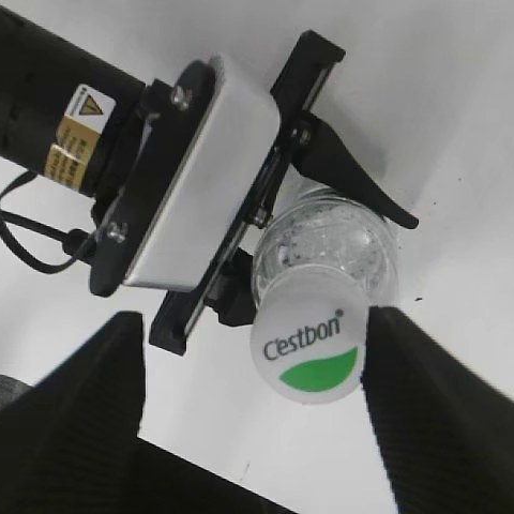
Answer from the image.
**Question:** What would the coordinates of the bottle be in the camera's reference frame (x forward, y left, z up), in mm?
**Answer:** (126, -11, -16)

